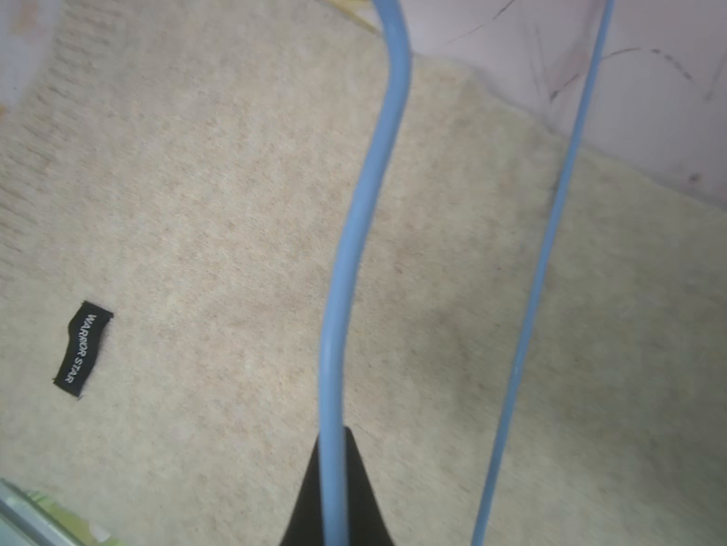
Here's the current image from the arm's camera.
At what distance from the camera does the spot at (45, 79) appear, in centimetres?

16.1cm

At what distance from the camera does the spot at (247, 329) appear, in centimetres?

15.4cm

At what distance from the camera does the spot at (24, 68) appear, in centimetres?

18.9cm

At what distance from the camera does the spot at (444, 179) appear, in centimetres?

15.2cm

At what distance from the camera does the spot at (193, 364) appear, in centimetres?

15.4cm

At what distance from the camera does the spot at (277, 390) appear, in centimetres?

15.2cm

